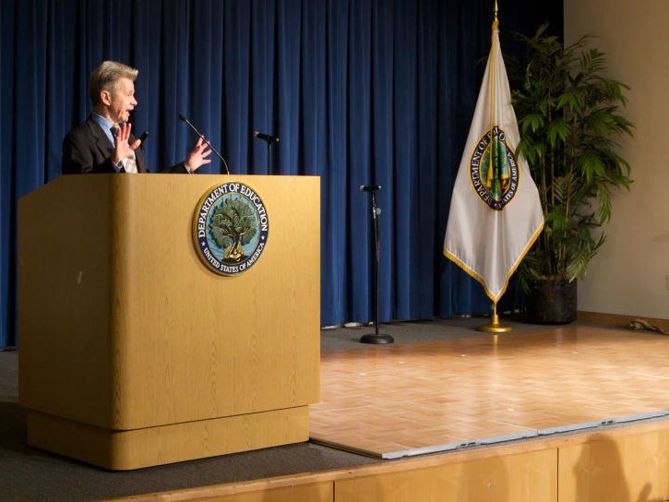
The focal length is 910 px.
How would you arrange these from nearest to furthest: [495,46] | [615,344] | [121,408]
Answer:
1. [121,408]
2. [615,344]
3. [495,46]

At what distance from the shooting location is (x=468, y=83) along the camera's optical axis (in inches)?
285

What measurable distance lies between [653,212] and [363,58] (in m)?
2.39

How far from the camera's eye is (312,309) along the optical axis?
2877 millimetres

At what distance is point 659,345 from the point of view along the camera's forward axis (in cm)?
548

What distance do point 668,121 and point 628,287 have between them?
125 centimetres

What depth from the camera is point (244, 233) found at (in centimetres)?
270

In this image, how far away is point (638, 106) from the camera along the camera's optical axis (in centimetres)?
667

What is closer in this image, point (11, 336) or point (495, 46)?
point (11, 336)

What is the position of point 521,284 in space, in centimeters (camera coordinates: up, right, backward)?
(-25, 140, -679)

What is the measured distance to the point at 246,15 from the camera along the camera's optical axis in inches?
239

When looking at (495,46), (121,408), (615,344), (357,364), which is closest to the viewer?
(121,408)

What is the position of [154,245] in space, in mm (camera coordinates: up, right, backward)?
(14, -508, -2564)

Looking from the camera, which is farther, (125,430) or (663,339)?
(663,339)

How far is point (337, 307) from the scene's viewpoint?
645 centimetres

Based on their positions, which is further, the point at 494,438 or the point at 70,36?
the point at 70,36

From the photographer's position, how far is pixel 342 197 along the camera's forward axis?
653 cm

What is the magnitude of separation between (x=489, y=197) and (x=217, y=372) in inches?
166

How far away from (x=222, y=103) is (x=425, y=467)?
387 centimetres

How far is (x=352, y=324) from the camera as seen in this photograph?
6645 mm

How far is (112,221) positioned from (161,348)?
38 cm

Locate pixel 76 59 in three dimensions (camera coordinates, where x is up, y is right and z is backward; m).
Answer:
(1.14, -1.54, -5.42)

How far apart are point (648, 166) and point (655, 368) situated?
2.51 meters
